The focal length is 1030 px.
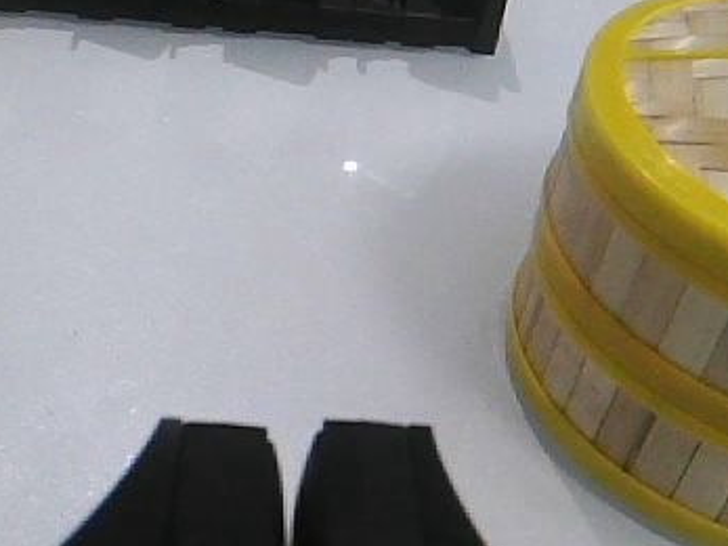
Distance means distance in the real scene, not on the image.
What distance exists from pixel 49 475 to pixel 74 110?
0.258m

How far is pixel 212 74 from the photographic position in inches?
25.04

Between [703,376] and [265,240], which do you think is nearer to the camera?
[703,376]

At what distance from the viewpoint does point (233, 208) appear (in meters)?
0.543

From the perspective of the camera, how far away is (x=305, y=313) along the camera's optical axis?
492mm

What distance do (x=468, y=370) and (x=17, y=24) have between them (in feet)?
1.248

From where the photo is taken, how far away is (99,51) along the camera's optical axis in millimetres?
639

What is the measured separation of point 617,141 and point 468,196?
0.198 meters

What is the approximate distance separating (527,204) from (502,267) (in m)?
0.058

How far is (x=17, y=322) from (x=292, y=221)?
15.2 centimetres

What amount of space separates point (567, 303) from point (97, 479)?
0.203 m

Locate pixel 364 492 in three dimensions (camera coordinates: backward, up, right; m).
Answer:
(-0.102, -0.022, 0.000)

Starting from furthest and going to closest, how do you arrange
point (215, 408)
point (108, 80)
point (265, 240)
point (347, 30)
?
point (347, 30) → point (108, 80) → point (265, 240) → point (215, 408)

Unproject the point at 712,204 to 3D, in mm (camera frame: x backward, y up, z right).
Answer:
(-357, 23, 117)

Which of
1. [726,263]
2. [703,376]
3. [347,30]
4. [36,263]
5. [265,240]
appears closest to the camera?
[726,263]

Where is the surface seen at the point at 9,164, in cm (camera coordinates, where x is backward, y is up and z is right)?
(-54.4, 5.8, -19.1)

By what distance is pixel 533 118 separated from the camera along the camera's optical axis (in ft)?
2.118

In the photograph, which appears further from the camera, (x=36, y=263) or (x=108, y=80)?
(x=108, y=80)

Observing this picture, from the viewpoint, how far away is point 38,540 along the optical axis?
1.260 feet

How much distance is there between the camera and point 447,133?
0.620 metres

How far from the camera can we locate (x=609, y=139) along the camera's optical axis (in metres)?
0.385

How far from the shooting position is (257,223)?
0.537 meters

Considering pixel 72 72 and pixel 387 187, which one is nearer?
pixel 387 187
